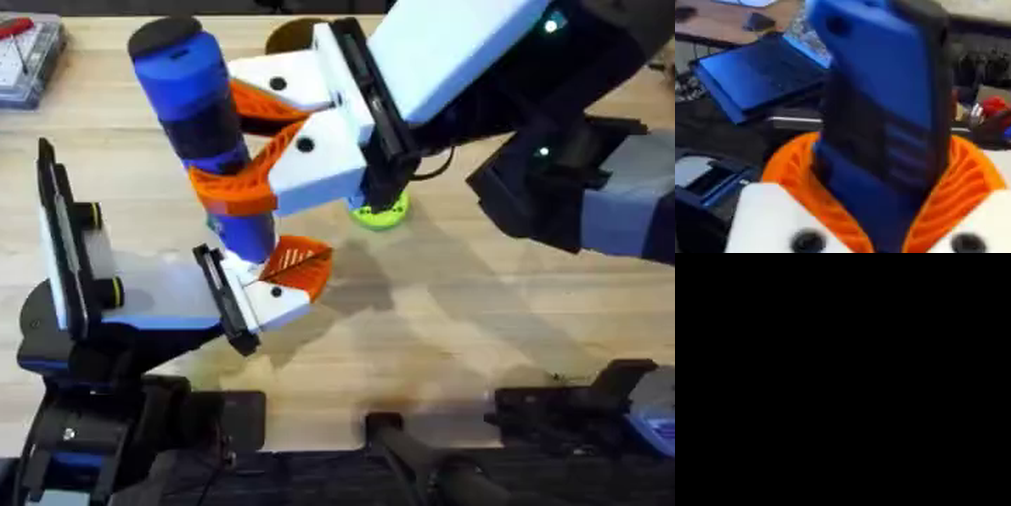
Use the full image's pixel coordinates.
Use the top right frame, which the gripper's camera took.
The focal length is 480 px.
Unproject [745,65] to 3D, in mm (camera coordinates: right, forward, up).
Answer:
(-225, 1126, 142)

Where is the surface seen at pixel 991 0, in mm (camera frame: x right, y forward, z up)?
(712, 2237, 600)

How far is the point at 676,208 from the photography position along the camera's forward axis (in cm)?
38.2

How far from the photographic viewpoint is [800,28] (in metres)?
1.26

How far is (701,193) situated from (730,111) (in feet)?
1.92

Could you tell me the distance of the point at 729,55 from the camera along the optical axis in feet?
3.87

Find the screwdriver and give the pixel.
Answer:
(881, 129)

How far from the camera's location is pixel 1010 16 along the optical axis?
1997 millimetres

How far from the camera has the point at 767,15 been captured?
180.6cm

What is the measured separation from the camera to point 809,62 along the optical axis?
1.16 m

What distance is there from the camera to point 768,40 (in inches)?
50.41

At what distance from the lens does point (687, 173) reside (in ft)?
1.33

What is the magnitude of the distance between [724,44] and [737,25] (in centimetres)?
15.7

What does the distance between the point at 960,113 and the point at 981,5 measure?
1.19 metres

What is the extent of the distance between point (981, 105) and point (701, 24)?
1037 mm
